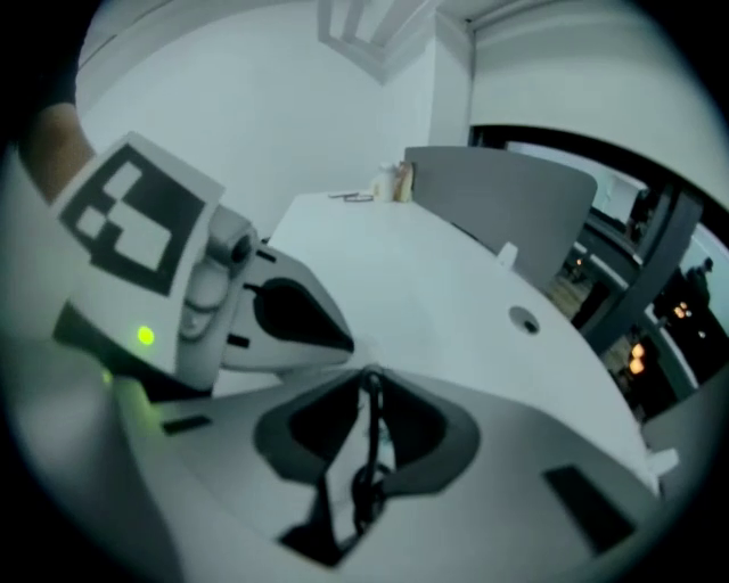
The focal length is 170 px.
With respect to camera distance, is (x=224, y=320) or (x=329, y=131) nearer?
(x=224, y=320)

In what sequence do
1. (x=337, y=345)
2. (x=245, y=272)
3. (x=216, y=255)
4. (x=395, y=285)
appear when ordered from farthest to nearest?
(x=395, y=285)
(x=337, y=345)
(x=245, y=272)
(x=216, y=255)

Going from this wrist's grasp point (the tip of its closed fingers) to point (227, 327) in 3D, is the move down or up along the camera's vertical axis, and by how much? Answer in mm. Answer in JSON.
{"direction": "up", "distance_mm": 30}

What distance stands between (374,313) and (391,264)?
0.449 ft

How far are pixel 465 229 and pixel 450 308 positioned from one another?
1.119 ft

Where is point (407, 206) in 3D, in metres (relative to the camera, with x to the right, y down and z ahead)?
(0.163, -0.354, 0.698)

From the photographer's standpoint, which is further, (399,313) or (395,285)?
(395,285)

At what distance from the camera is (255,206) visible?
1.23 m

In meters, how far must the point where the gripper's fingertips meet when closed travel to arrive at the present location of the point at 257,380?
0.15

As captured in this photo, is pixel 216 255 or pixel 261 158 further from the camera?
pixel 261 158

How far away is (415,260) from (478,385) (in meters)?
0.27

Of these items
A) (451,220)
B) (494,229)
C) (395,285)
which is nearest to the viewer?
(395,285)

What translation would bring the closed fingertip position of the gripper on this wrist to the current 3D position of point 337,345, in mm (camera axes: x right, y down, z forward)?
(-20, -4, 30)

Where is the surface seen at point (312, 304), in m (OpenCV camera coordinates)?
(-0.046, 0.014, 0.133)

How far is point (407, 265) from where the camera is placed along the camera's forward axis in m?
0.35

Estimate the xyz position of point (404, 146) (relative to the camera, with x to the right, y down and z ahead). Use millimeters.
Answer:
(213, -864, 857)

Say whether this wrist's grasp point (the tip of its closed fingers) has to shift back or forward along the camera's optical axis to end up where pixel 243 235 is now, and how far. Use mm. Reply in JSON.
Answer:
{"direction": "back", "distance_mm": 26}

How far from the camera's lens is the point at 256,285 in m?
0.10

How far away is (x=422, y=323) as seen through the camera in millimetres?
241

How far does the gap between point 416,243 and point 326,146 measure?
1.26m

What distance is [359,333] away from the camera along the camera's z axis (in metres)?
0.23

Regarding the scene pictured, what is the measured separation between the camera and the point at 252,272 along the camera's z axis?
0.11 meters

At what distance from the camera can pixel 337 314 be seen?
151mm

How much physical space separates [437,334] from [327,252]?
0.963 ft

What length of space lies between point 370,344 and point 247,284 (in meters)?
0.16

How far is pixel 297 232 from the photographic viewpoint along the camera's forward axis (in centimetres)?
47.3

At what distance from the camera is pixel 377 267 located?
1.134 ft
